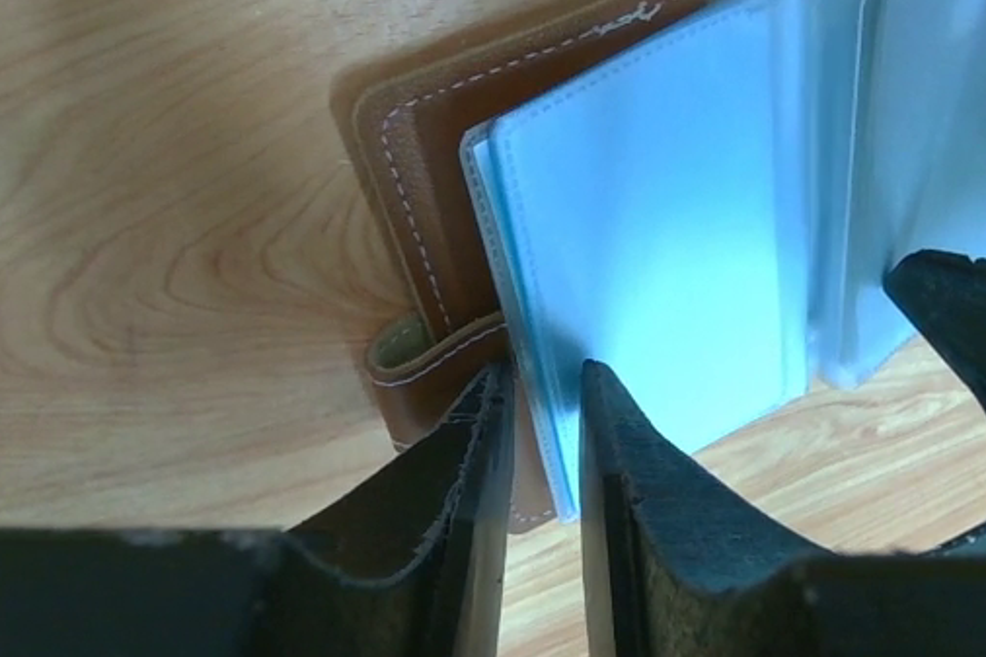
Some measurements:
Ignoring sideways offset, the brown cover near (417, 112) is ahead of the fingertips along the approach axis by 1.5 centimeters.
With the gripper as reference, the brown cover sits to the left.
